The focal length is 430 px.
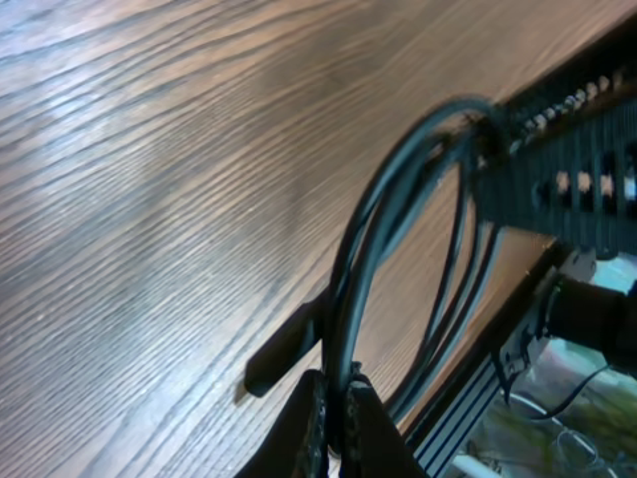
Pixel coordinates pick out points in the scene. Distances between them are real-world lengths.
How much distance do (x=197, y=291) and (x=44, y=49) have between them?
12.9 cm

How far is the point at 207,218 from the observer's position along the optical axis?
0.767 feet

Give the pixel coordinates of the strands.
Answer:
(360, 266)

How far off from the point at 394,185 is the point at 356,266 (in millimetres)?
21

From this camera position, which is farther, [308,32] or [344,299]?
[308,32]

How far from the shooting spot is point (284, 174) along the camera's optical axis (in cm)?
25.6

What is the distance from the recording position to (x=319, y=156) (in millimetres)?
268

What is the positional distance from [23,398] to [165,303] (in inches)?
2.82

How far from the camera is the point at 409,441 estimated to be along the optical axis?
0.366 meters

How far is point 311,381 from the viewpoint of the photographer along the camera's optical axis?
0.086 m

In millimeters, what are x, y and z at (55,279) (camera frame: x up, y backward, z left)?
(-18, -197, 117)

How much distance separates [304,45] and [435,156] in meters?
0.173

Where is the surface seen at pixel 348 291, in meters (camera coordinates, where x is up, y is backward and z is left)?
(-0.012, -0.101, -0.007)

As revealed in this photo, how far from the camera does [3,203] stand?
7.13 inches

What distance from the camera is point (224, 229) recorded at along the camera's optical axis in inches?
9.47

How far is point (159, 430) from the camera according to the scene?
0.787ft

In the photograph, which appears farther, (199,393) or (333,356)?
(199,393)
